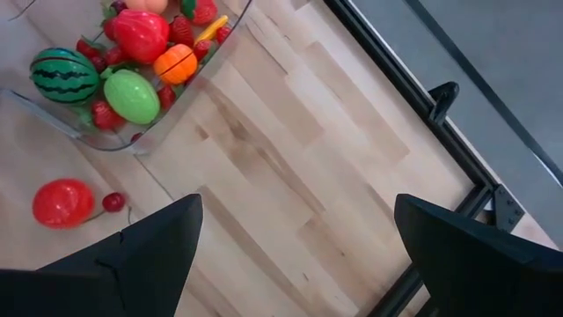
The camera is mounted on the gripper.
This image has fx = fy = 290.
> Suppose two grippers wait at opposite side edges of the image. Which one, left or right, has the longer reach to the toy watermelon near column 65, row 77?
right
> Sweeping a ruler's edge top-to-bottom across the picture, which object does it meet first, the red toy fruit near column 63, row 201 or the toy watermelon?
the toy watermelon
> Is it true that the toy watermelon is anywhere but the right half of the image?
yes
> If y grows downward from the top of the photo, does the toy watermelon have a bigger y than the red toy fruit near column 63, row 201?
no
